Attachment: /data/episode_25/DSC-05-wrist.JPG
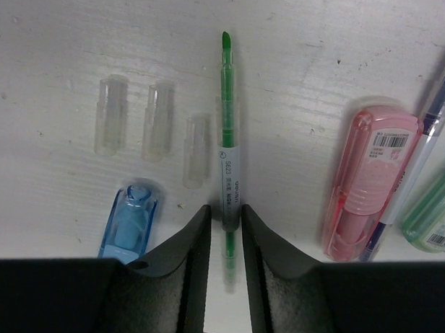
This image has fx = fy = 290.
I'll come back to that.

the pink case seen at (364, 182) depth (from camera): 12.6 centimetres
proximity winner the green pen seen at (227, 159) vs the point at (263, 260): The point at (263, 260)
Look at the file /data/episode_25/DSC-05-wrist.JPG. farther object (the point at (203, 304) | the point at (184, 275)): The point at (203, 304)
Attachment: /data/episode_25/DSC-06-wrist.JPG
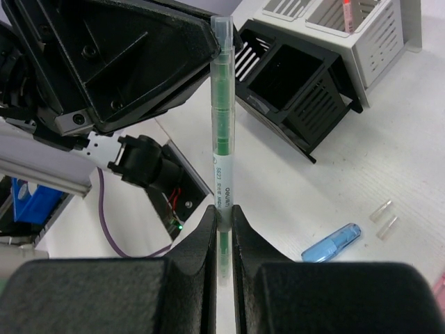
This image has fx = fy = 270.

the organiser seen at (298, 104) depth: 32.8 centimetres
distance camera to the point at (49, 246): 81.5 centimetres
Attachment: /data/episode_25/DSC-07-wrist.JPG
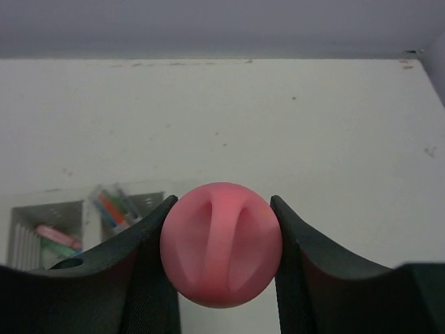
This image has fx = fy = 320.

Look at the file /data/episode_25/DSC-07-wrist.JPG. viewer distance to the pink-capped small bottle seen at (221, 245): 9.8 centimetres
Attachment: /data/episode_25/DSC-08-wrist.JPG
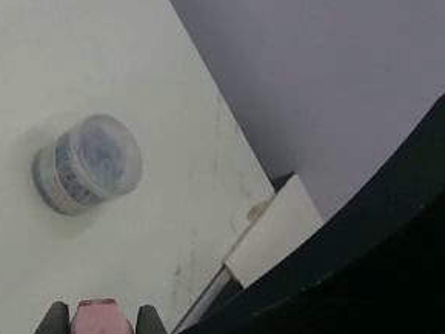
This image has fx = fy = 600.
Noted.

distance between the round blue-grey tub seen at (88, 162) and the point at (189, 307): 17.3 centimetres
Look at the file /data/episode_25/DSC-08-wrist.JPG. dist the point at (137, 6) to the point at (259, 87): 16.7 centimetres
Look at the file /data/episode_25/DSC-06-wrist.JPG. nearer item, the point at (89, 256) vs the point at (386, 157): The point at (386, 157)
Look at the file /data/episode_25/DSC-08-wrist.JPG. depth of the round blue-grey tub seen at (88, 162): 40.0 centimetres
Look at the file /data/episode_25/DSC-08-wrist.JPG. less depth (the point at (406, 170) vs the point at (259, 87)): The point at (406, 170)
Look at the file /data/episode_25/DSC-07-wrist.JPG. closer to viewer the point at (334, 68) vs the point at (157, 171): The point at (157, 171)
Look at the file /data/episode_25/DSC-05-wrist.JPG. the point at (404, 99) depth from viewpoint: 11.7 centimetres
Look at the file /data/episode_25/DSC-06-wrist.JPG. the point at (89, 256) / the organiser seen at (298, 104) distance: 62.7 centimetres
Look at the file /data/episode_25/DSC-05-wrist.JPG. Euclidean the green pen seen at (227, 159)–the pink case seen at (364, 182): 6.2 centimetres
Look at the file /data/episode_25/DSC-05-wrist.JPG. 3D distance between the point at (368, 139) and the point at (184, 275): 9.1 centimetres
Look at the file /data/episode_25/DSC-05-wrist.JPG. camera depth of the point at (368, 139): 11.5 centimetres
